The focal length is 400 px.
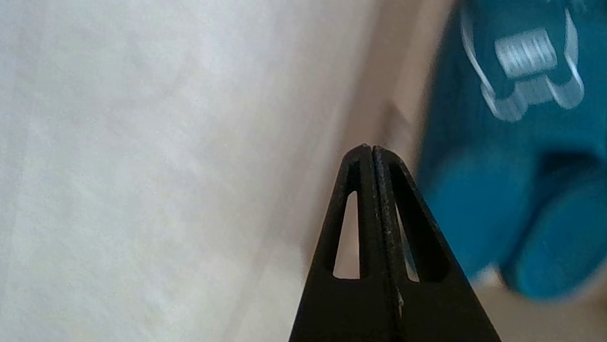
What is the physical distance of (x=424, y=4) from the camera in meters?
0.283

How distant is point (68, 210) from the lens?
330 millimetres

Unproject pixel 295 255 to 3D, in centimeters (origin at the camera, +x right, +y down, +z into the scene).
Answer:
(-0.7, 7.7, 36.3)

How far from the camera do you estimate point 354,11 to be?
0.938ft

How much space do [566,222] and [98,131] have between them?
1.186 feet

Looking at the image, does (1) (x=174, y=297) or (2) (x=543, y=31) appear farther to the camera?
(1) (x=174, y=297)

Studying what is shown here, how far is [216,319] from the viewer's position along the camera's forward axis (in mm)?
382

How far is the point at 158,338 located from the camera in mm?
382

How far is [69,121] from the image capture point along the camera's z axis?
0.306 meters

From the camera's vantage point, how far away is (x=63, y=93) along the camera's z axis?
0.979 feet

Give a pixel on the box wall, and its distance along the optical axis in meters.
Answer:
(398, 60), 0.299 meters

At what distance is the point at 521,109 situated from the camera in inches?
9.69

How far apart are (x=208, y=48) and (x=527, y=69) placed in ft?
0.708

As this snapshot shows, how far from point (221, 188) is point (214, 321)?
0.138 m

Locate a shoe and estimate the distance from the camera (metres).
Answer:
(527, 72), 0.240 metres

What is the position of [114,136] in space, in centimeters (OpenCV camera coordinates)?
(-14.1, -2.6, 31.2)

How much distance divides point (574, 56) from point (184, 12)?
0.847 ft
